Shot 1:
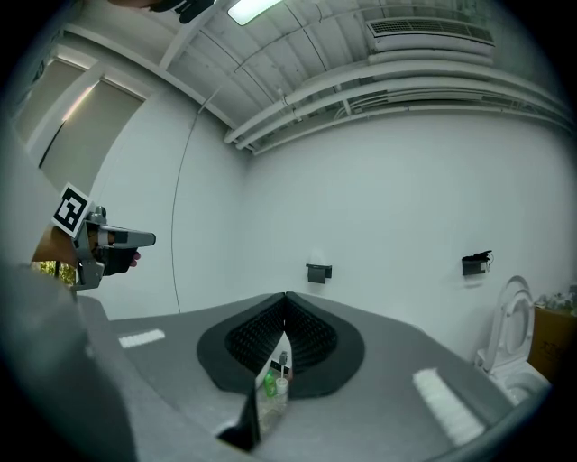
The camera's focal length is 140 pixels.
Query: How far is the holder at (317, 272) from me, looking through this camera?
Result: It's roughly 1.11 metres from the lens.
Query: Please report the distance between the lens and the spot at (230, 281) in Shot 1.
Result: The camera is 1.78 metres from the spot at (230, 281) in Shot 1.
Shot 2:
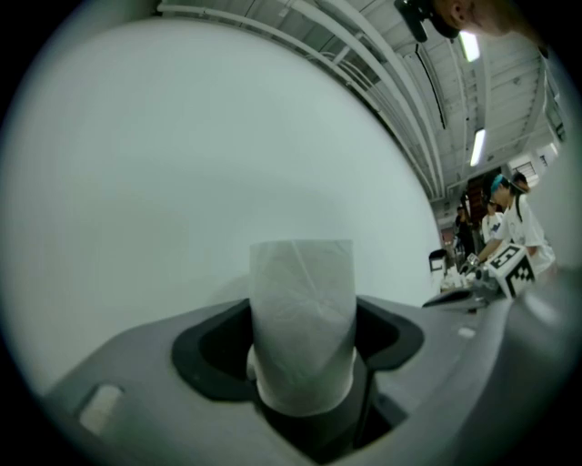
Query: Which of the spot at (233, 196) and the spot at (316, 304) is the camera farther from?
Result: That would be the spot at (233, 196).
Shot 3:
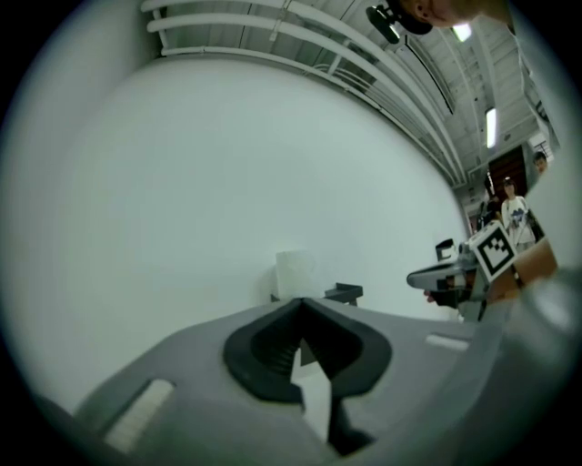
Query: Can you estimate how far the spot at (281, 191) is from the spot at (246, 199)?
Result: Looks like 0.11 metres.
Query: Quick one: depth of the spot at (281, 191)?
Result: Roughly 0.41 metres from the viewpoint.
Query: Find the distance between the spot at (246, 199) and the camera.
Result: The depth is 0.36 metres.
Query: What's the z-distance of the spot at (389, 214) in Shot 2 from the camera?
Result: The spot at (389, 214) in Shot 2 sits about 0.44 metres away.
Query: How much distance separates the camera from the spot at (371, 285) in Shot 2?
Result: The spot at (371, 285) in Shot 2 sits about 0.27 metres away.
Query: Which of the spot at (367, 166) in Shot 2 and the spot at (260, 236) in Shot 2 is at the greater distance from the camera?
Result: The spot at (367, 166) in Shot 2 is more distant.
